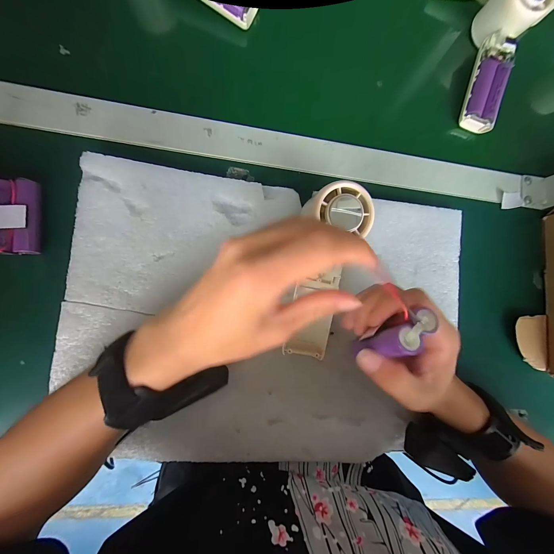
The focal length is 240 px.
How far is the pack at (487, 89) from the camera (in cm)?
29.4
